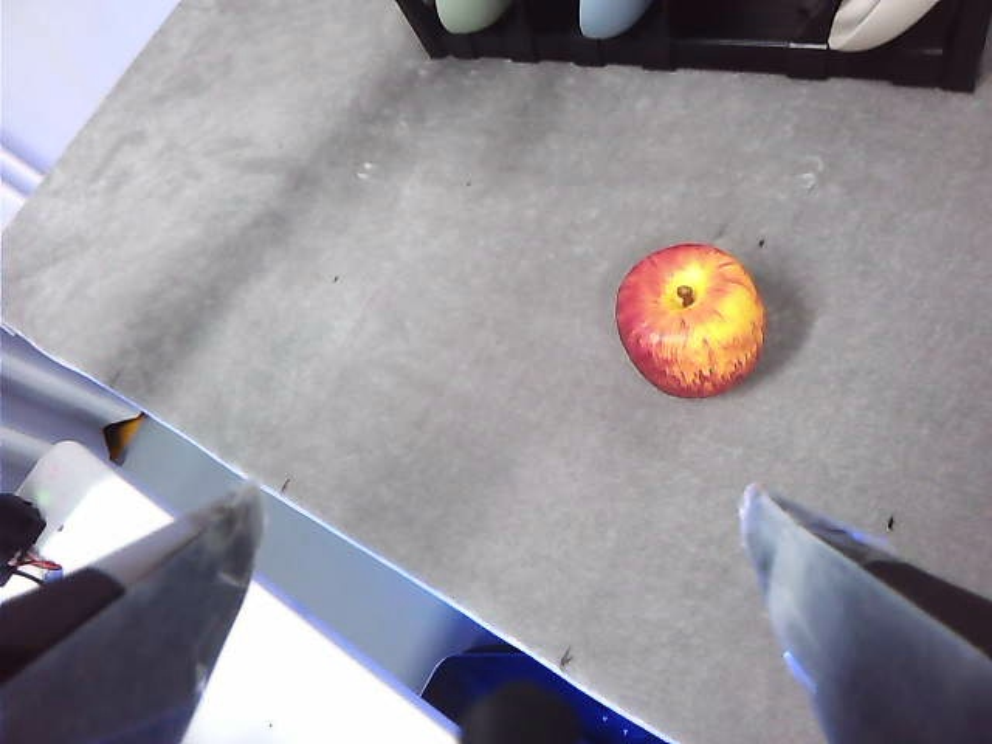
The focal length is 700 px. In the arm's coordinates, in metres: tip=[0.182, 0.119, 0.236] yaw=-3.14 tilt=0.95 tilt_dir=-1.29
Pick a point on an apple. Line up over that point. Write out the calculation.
Apple: pixel (690, 318)
Where the gripper would land: (684, 667)
Gap right in the picture ≈ 0.030 m
Gap up in the picture ≈ 0.139 m
Picture right, in the arm's axes = (cos(yaw), sin(yaw)) = (cos(-3.14), sin(-3.14)) = (-1.000, -0.002)
Picture up, in the arm's axes = (-sin(yaw), cos(yaw)) = (0.002, -1.000)
Move = gap right × picture right + gap up × picture up = 0.030 × (-1.000, -0.002) + 0.139 × (0.002, -1.000) = (-0.030, -0.139) m
New position = tip + move = (0.182, 0.119) + (-0.030, -0.139) = (0.152, -0.020) m
Distance to move = √((-0.030)² + (-0.139)²) = 0.142 m
Already lined up (within 0.02 m)? 0.142 ≥ 0.02, so no
